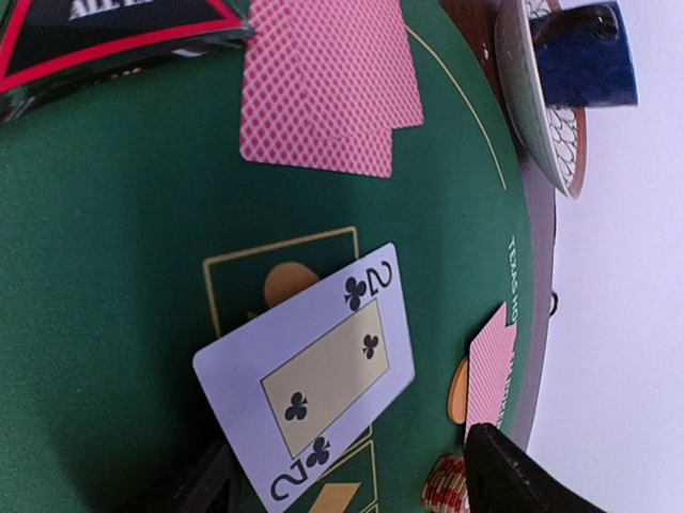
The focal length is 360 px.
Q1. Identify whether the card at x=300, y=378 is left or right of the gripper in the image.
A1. Looks like left.

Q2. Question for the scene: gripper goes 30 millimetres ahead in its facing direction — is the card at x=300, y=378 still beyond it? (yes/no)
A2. no

